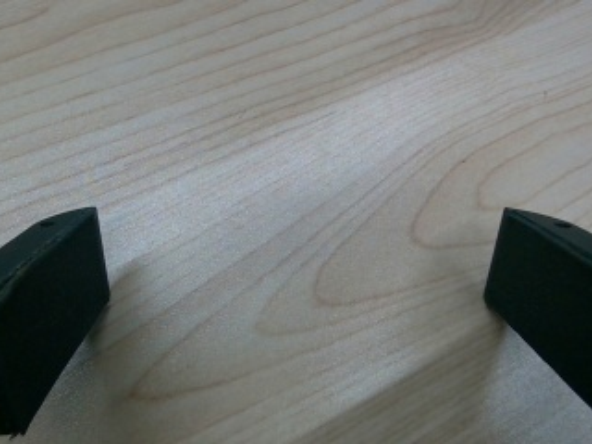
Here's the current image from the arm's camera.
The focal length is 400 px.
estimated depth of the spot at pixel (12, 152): 125 mm
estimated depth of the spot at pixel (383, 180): 133 mm
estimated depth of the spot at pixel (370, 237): 124 mm
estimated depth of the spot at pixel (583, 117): 152 mm
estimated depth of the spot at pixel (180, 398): 100 mm
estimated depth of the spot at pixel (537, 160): 142 mm
